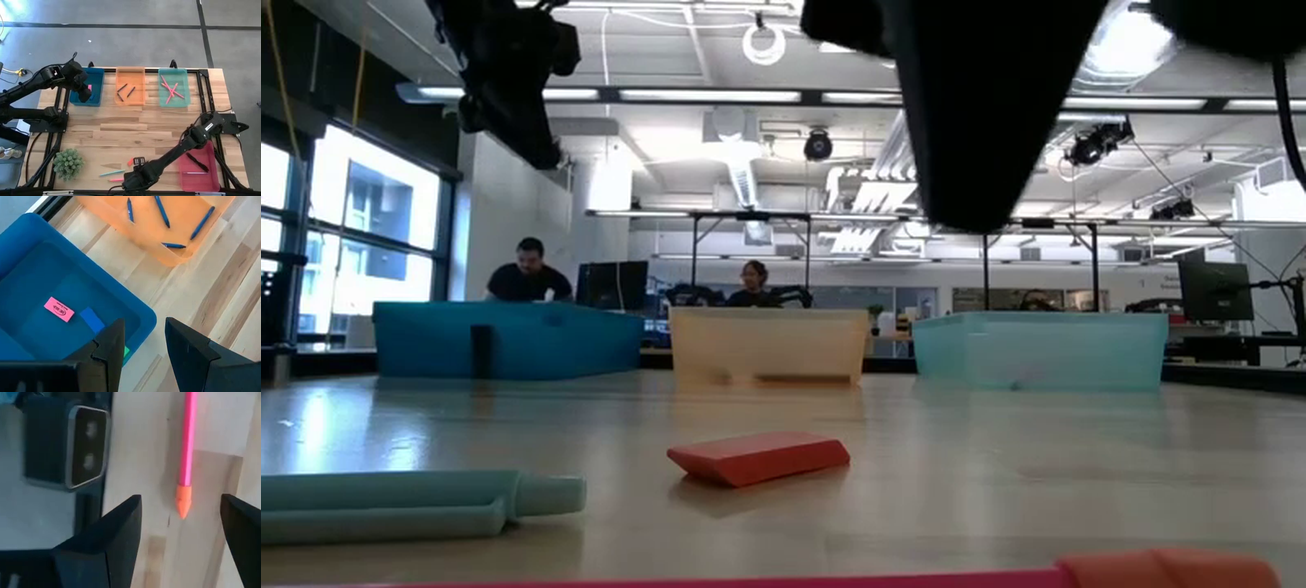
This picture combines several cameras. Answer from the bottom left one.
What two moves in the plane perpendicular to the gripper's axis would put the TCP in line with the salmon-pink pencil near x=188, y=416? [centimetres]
0.6 cm right / 3.4 cm up.
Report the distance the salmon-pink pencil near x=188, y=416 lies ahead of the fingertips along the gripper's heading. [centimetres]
5.3 cm.
